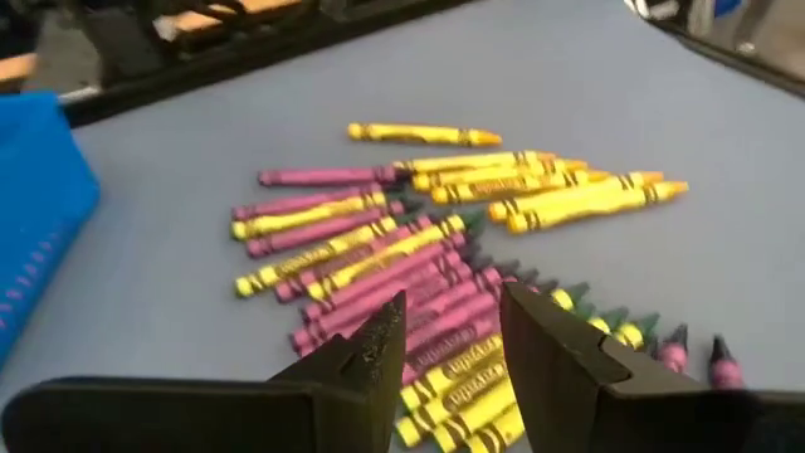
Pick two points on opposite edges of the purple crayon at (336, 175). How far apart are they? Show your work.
Real size ≈ 8.7 cm
Opposite edges: (258, 178), (410, 174)
Size in the image = √((410 - 258)² + (178 - 174)²) = 152 px
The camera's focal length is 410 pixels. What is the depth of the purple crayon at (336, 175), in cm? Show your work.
Depth = focal length · real size / size in the image = 410 · 8.7 / 152 = 23.5 cm
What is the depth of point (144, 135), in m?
0.27
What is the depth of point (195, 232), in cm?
21.4
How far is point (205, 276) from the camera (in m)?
0.19
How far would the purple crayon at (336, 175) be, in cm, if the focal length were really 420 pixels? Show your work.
Depth = focal length · real size / size in the image = 420 · 8.7 / 152 = 24.0 cm
